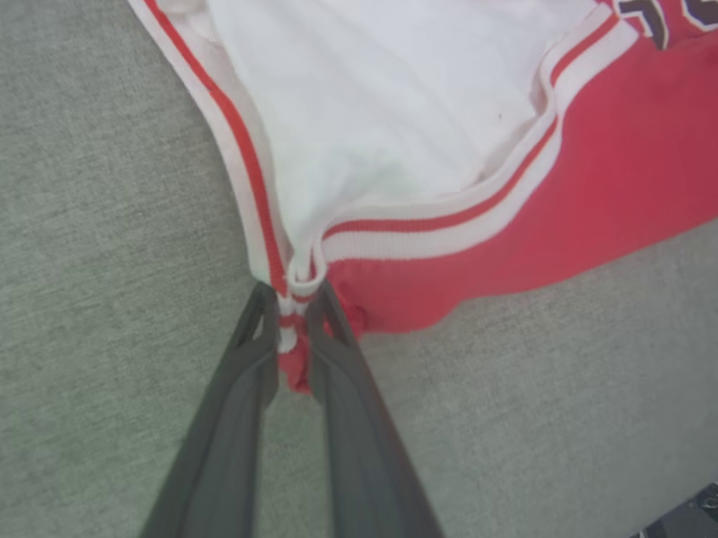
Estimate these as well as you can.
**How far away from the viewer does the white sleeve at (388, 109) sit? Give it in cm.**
Approximately 12.1 cm.

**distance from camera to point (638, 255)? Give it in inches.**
Approximately 6.5 in.

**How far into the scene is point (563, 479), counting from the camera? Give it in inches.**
Approximately 6.3 in.

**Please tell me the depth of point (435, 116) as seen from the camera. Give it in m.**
Approximately 0.128 m.

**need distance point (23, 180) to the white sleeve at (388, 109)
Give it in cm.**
Approximately 11.5 cm.

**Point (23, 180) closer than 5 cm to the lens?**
Nope.

